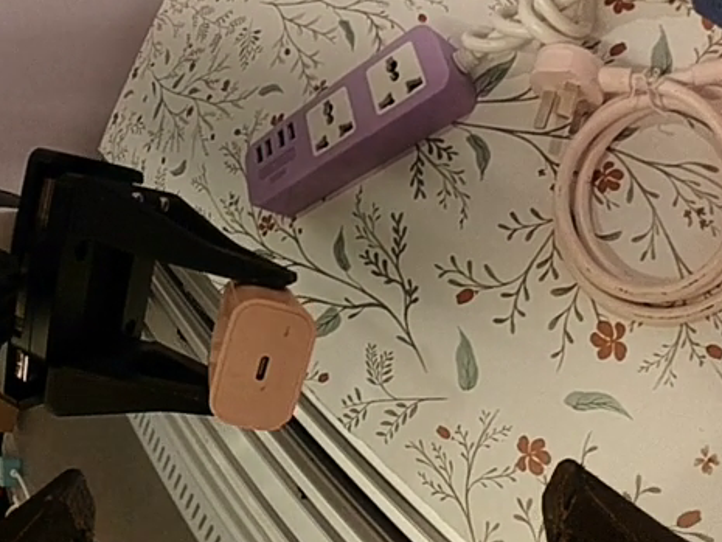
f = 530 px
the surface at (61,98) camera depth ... 596 millimeters
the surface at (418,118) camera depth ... 277 millimeters
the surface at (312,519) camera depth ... 304 millimeters
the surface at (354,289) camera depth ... 314 millimeters
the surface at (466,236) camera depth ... 271 millimeters
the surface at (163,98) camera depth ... 520 millimeters
